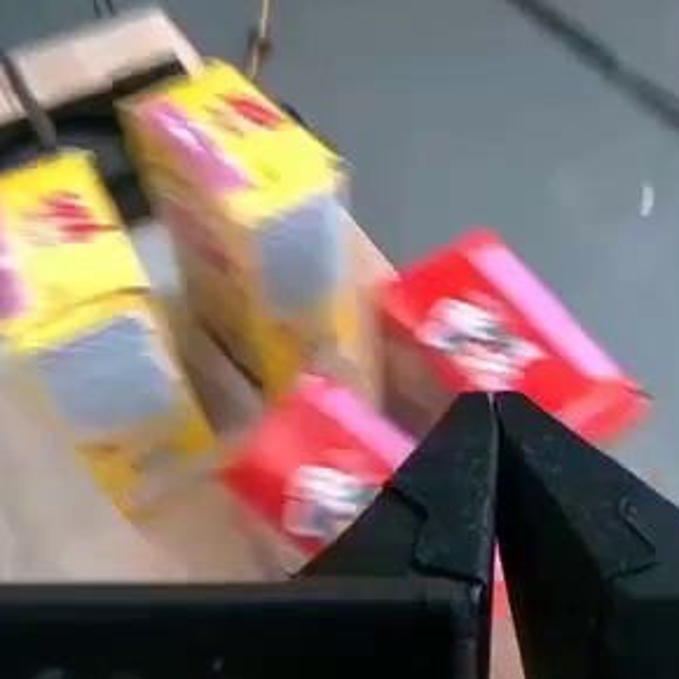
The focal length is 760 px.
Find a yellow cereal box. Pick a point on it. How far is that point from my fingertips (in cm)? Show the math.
Where the fingertips would meet: at (500, 420), depth ≈ 10.9 cm
Yellow cereal box: at (80, 324), depth ≈ 20.8 cm
Ahead = object depth - fingertip depth = 20.8 - 10.9 = 9.9 cm
Right of the fingertips ≈ -10.6 cm
Down from the fingertips ≈ -0.9 cm
Distance = √(ahead² + right² + down²) = √(9.9² + (-10.6)² + (-0.9)²) = 14.5 cm
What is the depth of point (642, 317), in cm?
162.3
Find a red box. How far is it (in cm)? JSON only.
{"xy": [483, 333], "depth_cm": 21.1}
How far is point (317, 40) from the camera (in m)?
2.226
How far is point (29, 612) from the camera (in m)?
0.034
